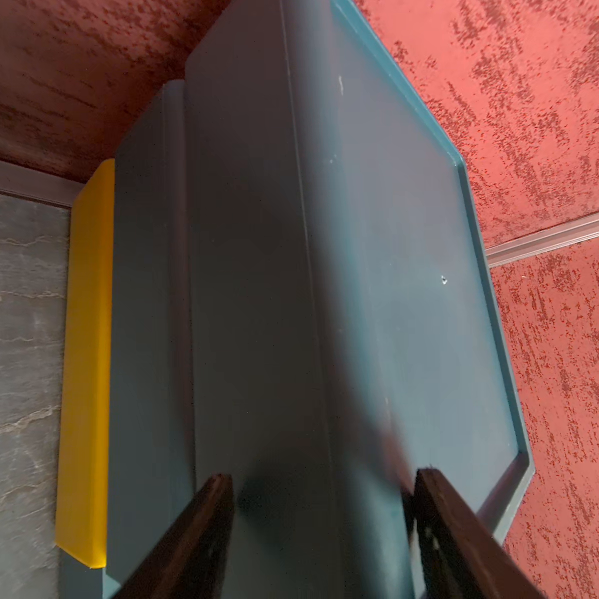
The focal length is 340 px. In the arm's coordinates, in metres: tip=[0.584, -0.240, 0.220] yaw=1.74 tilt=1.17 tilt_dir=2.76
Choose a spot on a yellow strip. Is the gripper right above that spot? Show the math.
Yellow strip: pixel (80, 508)
Spot straight below the gripper: (324, 487)
Offset right in the image ≈ -0.010 m
Offset up in the image ≈ -0.013 m
Image right, in the arm's axes = (cos(yaw), sin(yaw)) = (cos(1.74), sin(1.74)) = (-0.168, 0.986)
Image up, in the arm's axes = (-sin(yaw), cos(yaw)) = (-0.986, -0.168)
Move = offset right · image right + offset up · image up = -0.010 · (-0.168, 0.986) + (-0.013) · (-0.986, -0.168) = (0.014, -0.008) m
Goal = tip + move = (0.584, -0.240) + (0.014, -0.008) = (0.598, -0.248) m
Length of the move = √(0.014² + (-0.008)²) = 0.016 m
Lined up (within 0.02 m)? 0.016 < 0.02, so yes
